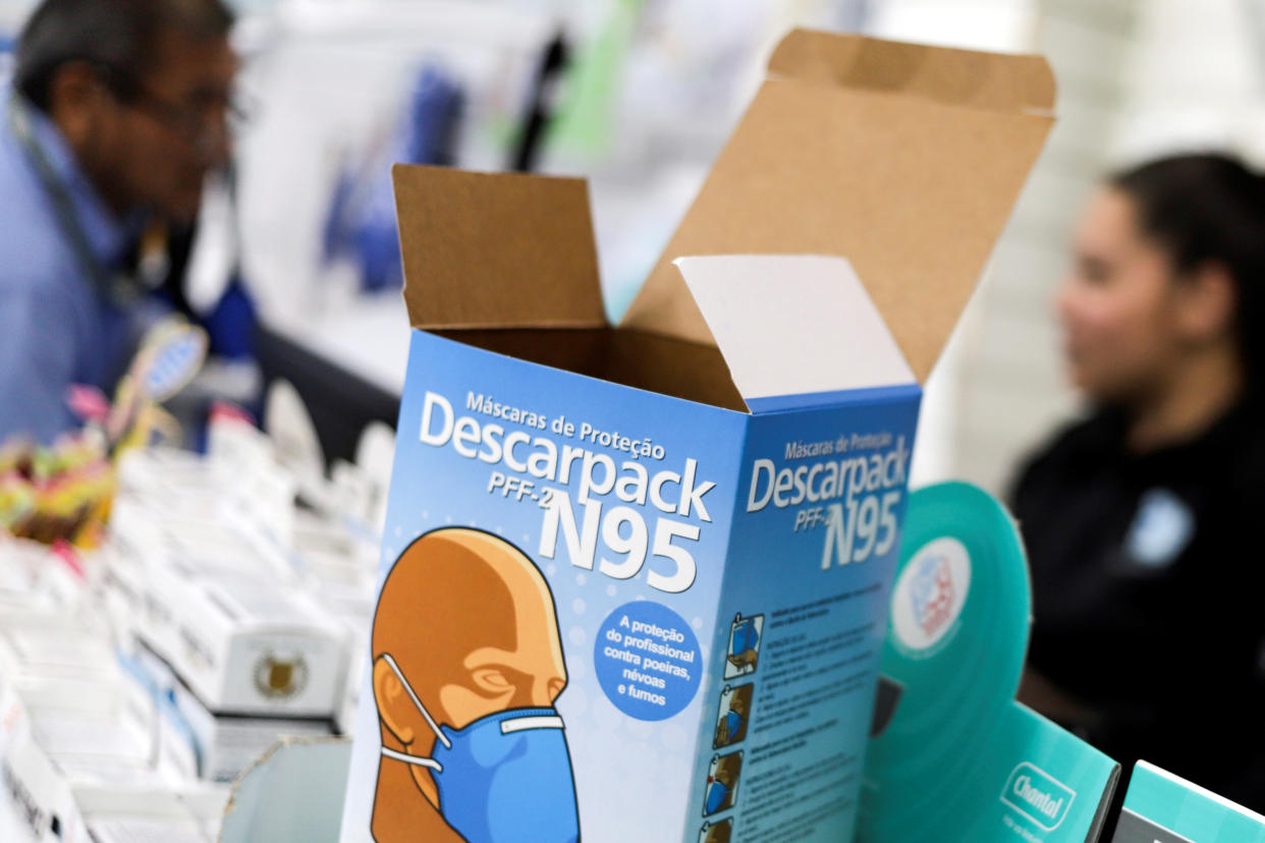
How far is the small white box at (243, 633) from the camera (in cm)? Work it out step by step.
Edge pixels: (140, 636), (345, 636)
Real size: about 8.3 cm
Size in pixels = 345 - 140 = 205 px
Focal length: about 3360 px
Depth = focal length * real size / size in pixels = 3360 * 8.3 / 205 = 136.0 cm
